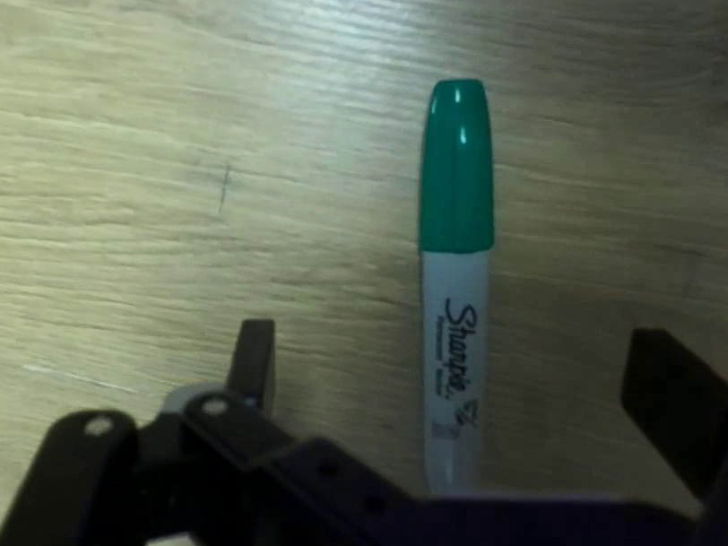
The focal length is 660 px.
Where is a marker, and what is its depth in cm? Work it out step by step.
Location: (457, 229)
Endpoints: (421, 287), (488, 287)
Size in pixels = 488 − 421 = 67 px
Physical size ≈ 2.0 cm
Distance = focal length × physical size / size in pixels = 660 × 2.0 / 67 = 19.7 cm
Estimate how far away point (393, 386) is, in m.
0.23
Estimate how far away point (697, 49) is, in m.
0.20
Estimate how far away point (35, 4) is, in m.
0.21
